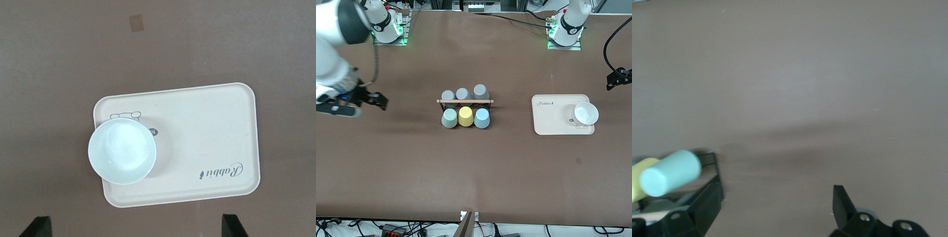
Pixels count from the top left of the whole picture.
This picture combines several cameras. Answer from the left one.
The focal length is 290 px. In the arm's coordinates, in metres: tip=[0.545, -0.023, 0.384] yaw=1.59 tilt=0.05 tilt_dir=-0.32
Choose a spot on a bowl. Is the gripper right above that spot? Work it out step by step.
Bowl: pixel (122, 150)
Going straight down, the gripper lands at: (154, 117)
Error right in the picture ~ -0.060 m
Error up in the picture ~ -0.059 m
Picture right, in the arm's axes = (cos(yaw), sin(yaw)) = (cos(1.59), sin(1.59)) = (-0.019, 1.000)
Picture up, in the arm's axes = (-sin(yaw), cos(yaw)) = (-1.000, -0.019)
Move = error right * picture right + error up * picture up = -0.060 * (-0.019, 1.000) + (-0.059) * (-1.000, -0.019) = (0.060, -0.059) m
Target = tip + move = (0.545, -0.023) + (0.060, -0.059) = (0.605, -0.082) m
Distance to move = sqrt(0.060**2 + (-0.059)**2) = 0.084 m
Lined up (within 0.02 m)? 0.084 >= 0.02, so no
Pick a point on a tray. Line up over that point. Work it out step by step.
Tray: pixel (213, 132)
Going straight down, the gripper lands at: (154, 117)
Error right in the picture ~ 0.113 m
Error up in the picture ~ -0.029 m
Picture right, in the arm's axes = (cos(yaw), sin(yaw)) = (cos(1.59), sin(1.59)) = (-0.019, 1.000)
Picture up, in the arm's axes = (-sin(yaw), cos(yaw)) = (-1.000, -0.019)
Move = error right * picture right + error up * picture up = 0.113 * (-0.019, 1.000) + (-0.029) * (-1.000, -0.019) = (0.027, 0.114) m
Target = tip + move = (0.545, -0.023) + (0.027, 0.114) = (0.572, 0.091) m
Distance to move = sqrt(0.027**2 + 0.114**2) = 0.117 m
Lined up before moving (within 0.02 m)? 0.117 >= 0.02, so no
